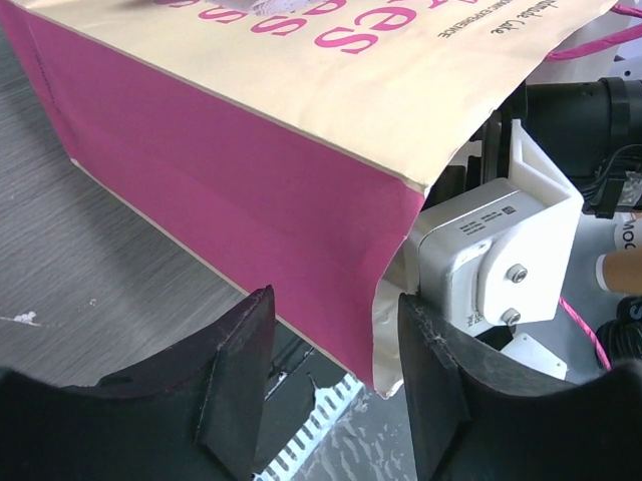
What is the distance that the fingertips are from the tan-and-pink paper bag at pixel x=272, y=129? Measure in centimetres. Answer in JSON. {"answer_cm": 5.9}
